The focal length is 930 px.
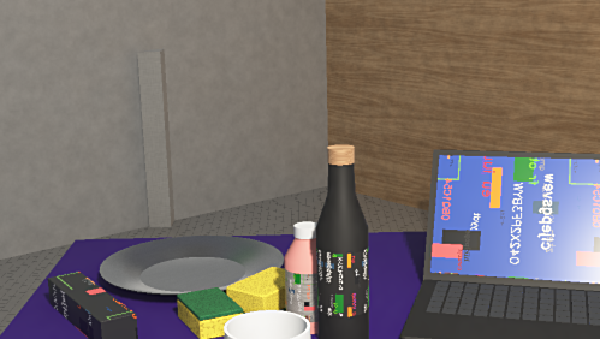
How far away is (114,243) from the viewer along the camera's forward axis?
1.492m

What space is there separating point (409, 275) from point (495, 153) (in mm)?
208

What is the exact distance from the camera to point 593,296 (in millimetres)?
1175

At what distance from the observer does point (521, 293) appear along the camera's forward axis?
118.9cm

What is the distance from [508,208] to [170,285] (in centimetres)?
47.3

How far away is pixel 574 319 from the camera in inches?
43.42

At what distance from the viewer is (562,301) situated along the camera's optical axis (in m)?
1.161

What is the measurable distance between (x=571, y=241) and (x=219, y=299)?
1.535 feet

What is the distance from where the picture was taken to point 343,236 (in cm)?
103.3

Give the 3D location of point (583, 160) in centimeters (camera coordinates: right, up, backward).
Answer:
(37.9, 1.2, -125.1)

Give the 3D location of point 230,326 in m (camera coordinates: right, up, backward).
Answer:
(-0.071, -0.160, -0.941)

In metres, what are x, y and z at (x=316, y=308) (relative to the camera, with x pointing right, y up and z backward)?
(0.020, -0.166, -1.102)

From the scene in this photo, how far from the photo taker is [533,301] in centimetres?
116.3

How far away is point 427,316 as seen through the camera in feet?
3.684

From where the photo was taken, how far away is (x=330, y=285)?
1050 mm
